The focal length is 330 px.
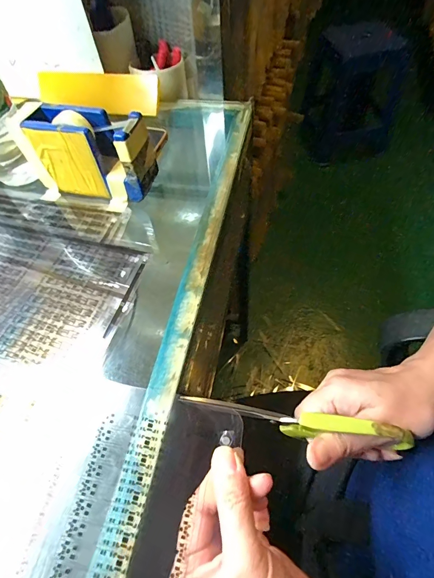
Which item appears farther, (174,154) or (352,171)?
(352,171)

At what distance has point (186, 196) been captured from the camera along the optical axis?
0.622m

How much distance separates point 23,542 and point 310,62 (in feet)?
2.634

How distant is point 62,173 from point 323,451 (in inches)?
14.43

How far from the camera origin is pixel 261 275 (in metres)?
1.182

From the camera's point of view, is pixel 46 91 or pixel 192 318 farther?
pixel 46 91

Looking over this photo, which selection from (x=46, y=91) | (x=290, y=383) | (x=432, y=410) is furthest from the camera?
(x=290, y=383)

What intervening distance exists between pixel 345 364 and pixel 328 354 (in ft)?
0.190

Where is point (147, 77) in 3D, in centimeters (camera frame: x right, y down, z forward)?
(-9.6, -29.4, 45.4)

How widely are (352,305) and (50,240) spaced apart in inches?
44.84

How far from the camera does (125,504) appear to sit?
0.683 ft

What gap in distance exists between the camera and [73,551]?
0.197 m

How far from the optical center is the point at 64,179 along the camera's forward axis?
368 millimetres

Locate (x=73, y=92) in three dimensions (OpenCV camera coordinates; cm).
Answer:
(-21.8, -30.0, 49.9)

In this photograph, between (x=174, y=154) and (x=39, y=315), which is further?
(x=174, y=154)

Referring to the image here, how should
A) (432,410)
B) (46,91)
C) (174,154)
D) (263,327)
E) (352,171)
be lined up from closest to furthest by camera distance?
(432,410) → (46,91) → (174,154) → (263,327) → (352,171)

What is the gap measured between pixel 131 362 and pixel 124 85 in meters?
0.415

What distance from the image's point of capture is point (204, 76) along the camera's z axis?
481mm

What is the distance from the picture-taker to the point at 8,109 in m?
0.349

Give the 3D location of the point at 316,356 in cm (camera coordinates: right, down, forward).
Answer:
(32.2, 21.9, 105.6)

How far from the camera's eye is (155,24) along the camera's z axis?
504 mm

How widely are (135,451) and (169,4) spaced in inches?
22.83

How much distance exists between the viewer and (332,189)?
1366 mm
